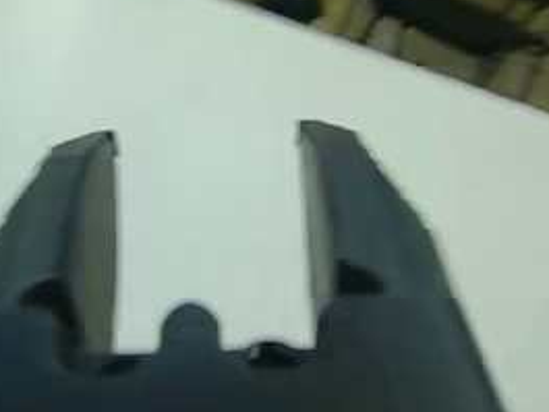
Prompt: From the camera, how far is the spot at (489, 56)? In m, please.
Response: 2.136 m.

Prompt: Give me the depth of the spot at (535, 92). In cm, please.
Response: 265.4 cm.

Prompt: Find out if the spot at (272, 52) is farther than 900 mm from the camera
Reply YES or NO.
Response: NO.

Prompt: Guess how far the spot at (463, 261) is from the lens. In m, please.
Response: 0.372 m.

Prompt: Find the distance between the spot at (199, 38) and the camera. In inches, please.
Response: 21.6 in.

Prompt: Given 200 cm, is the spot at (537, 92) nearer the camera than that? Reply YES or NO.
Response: NO.

